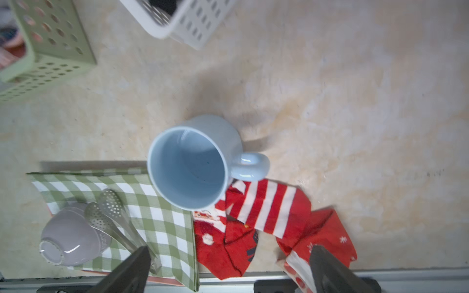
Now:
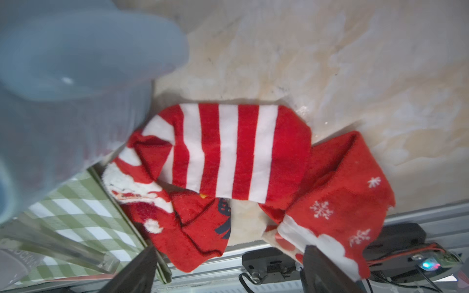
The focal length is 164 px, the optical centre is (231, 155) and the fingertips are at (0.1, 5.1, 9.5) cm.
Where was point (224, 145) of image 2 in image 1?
[266, 200]
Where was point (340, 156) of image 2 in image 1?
[324, 220]
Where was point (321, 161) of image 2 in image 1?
[315, 220]
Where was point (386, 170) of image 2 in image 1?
[350, 235]
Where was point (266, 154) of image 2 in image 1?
[287, 210]
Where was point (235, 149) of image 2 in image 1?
[271, 203]
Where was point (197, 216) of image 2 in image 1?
[238, 238]
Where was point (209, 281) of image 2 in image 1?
out of view
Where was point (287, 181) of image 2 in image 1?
[296, 227]
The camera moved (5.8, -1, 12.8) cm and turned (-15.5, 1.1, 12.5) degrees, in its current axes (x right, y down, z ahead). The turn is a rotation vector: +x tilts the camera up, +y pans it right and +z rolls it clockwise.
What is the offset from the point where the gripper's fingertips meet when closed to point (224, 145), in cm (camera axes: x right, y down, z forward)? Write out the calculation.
In image 1: (266, 200)
Lens distortion: small
Without the rotation = (266, 200) rotated by (15.5, -1.1, -12.5) degrees = (266, 147)
Disparity in x = 266 − 224 = 42 px
Pixels from centre = 266 − 231 = 35 px
Depth = (focal length × move right − pixels from centre × move ahead) ÷ disparity = (164 × 5.8 − 35 × 12.8) ÷ 42 = (951.2 − 448) ÷ 42 = 503.2 ÷ 42 = 12.0 cm
Right of the camera = (x − centre x) × depth ÷ focal length = (224 − 231) × 12.0 ÷ 164 = -0.5 cm
Down from the camera = (y − centre y) × depth ÷ focal length = (145 − 155) × 12.0 ÷ 164 = -0.7 cm
From the fingertips = (right, down, depth) − fingertips = (-0.5, -0.7, 12.0) − (0.1, 5.1, 9.5) = (-0.6, -5.8, 2.5) cm
If I closed now, would that point be between the fingertips? no
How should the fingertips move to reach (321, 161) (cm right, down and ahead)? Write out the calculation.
In image 1: (315, 220)
Lens distortion: small
Without the rotation = (315, 220) rotated by (15.5, -1.1, -12.5) degrees = (314, 155)
Disparity in x = 314 − 321 = -7 px, too small to triangulate
Depth ≈ 13.0 cm
Right of the camera = (x − centre x) × depth ÷ focal length = (321 − 231) × 13.0 ÷ 164 = 7.1 cm
Down from the camera = (y − centre y) × depth ÷ focal length = (161 − 155) × 13.0 ÷ 164 = 0.5 cm
From the fingertips = (right, down, depth) − fingertips = (7.1, 0.5, 13.0) − (0.1, 5.1, 9.5) = (7.0, -4.6, 3.5) cm
If I closed now, would that point be between the fingertips? no
